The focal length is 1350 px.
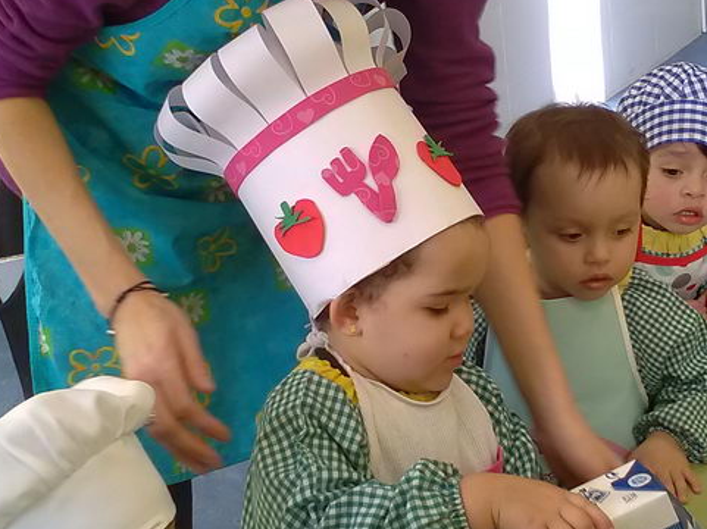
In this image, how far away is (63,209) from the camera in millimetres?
1035

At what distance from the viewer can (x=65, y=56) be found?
1.09 metres

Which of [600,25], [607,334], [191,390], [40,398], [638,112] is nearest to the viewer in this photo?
[40,398]

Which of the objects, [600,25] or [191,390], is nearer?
[191,390]

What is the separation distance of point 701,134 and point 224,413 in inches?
26.8

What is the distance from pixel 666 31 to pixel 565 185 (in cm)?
303

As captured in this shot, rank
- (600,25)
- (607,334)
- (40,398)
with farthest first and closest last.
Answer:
(600,25)
(607,334)
(40,398)

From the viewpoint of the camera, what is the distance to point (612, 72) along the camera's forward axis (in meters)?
3.86

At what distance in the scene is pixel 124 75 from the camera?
1.13m

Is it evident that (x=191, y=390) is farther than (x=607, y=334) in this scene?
No

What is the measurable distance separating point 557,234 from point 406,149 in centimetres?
40

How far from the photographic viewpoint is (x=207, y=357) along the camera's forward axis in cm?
132

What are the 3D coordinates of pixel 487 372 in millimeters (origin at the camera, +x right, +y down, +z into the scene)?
(129, 104, 1303)

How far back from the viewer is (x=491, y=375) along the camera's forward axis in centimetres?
133

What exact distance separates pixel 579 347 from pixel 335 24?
1.60 ft

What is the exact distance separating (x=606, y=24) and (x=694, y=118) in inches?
88.2

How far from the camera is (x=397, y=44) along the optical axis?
1.13m

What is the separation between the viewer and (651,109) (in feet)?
5.48

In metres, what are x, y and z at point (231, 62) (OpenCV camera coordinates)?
(-0.09, -0.15, 0.98)

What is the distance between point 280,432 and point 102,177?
340 mm

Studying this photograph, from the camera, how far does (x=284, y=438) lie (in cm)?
99

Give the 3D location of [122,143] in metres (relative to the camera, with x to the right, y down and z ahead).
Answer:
(-0.20, -0.11, 1.20)

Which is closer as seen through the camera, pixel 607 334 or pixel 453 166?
pixel 453 166
